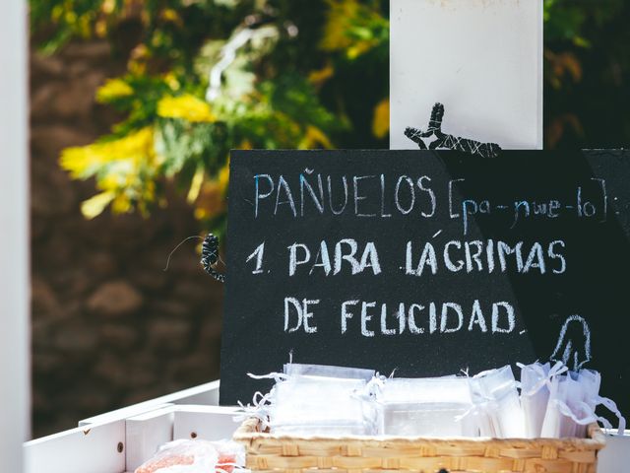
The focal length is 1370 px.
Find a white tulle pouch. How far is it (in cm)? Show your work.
Pixel: (424, 407)
Endpoints: (379, 406), (470, 408)
Size in the image = sqrt((470 - 379)^2 + (408 - 406)^2) = 91 px
Actual size: about 8.1 cm
Distance = focal length * actual size / size in the image = 1370 * 8.1 / 91 = 121.9 cm
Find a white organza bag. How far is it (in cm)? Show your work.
Pixel: (536, 393)
Endpoints: (529, 438), (542, 365)
Size in the image = sqrt((542 - 529)^2 + (438 - 365)^2) = 74 px
Actual size: about 6.6 cm
Distance = focal length * actual size / size in the image = 1370 * 6.6 / 74 = 122.2 cm
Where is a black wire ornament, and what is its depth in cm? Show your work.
Pixel: (447, 139)
Endpoints: (406, 128), (498, 154)
Size in the image = sqrt((498 - 406)^2 + (154 - 128)^2) = 96 px
Actual size: about 9.7 cm
Distance = focal length * actual size / size in the image = 1370 * 9.7 / 96 = 138.4 cm
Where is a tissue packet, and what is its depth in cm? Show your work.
Pixel: (321, 407)
Endpoints: (270, 405), (375, 408)
Size in the image = sqrt((375 - 270)^2 + (408 - 405)^2) = 105 px
Actual size: about 9.4 cm
Distance = focal length * actual size / size in the image = 1370 * 9.4 / 105 = 122.6 cm
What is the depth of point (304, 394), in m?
1.245
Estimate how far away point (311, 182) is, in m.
1.362
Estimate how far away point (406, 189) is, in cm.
135.2
